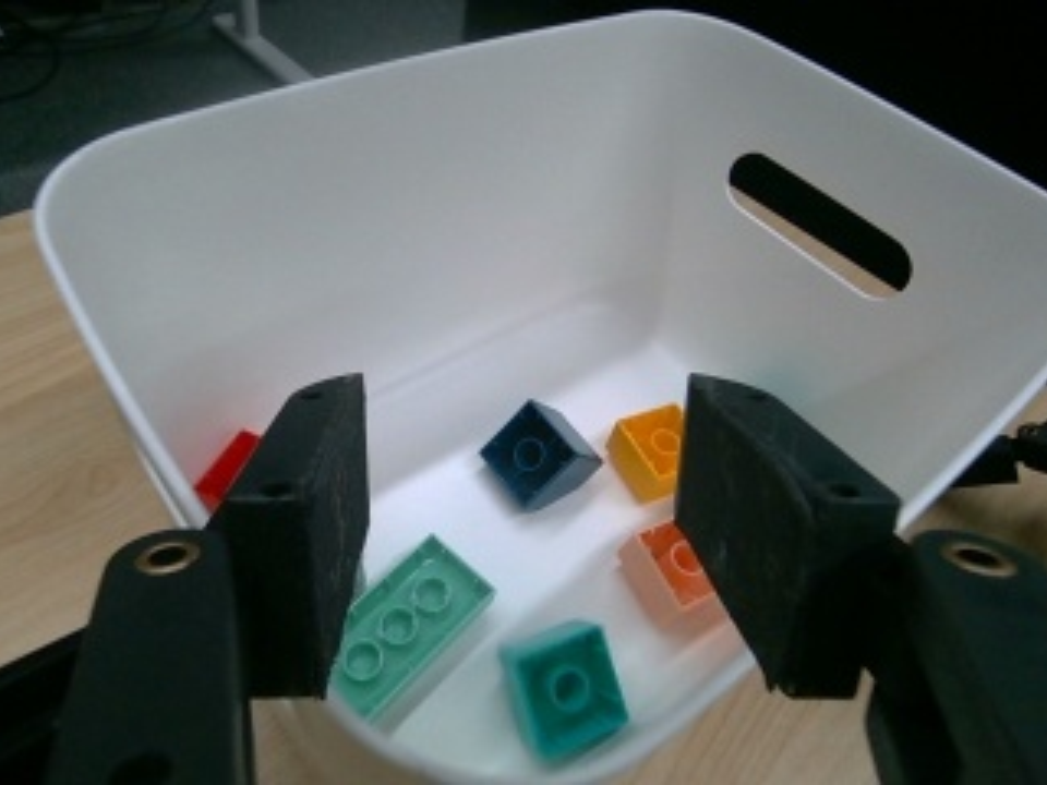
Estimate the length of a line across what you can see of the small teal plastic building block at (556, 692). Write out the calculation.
Physical size ≈ 3.3 cm
Edge pixels: (515, 705), (616, 675)
Size in the image = √((616 - 515)² + (705 - 675)²) = 105 px
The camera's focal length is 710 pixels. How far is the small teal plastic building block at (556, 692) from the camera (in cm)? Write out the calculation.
Depth = focal length · physical size / size in the image = 710 · 3.3 / 105 = 22.3 cm
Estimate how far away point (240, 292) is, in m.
0.232
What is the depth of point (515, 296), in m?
0.339
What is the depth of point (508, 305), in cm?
34.0
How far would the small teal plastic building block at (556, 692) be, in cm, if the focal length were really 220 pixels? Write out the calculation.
Depth = focal length · physical size / size in the image = 220 · 3.3 / 105 = 6.9 cm
